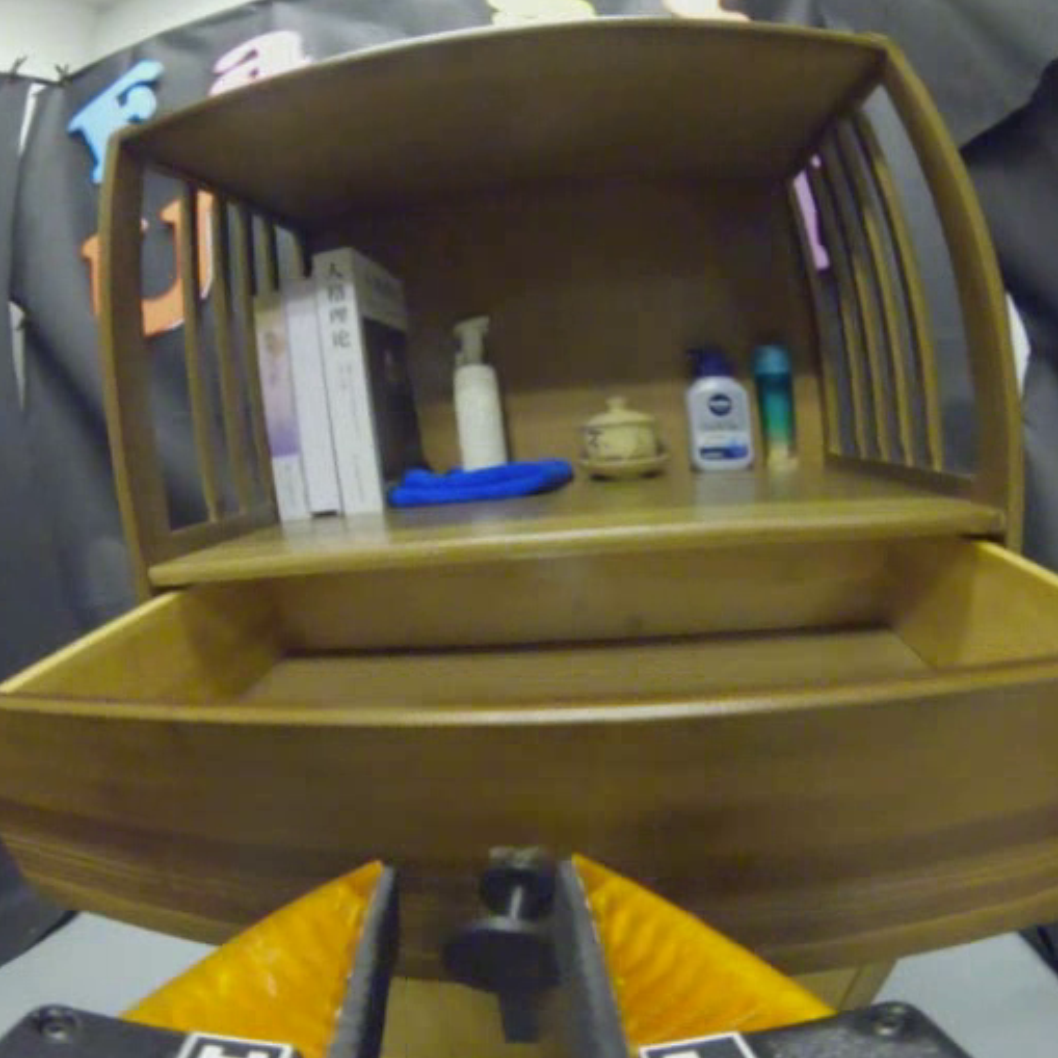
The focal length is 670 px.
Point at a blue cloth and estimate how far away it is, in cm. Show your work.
Pixel: (522, 477)
Edges: (391, 490), (573, 475)
Apparent size = sqrt((573 - 391)**2 + (490 - 475)**2) = 183 px
Actual size ~ 16.1 cm
Distance from the camera = focal length * actual size / apparent size = 670 * 16.1 / 183 = 58.9 cm
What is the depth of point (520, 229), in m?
0.594
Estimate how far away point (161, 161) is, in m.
0.366
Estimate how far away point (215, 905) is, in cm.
20.6
